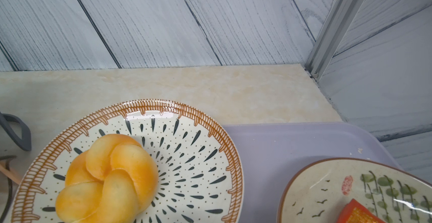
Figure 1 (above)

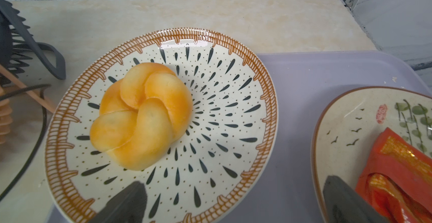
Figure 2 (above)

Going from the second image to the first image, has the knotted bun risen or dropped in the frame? dropped
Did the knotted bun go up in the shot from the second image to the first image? no
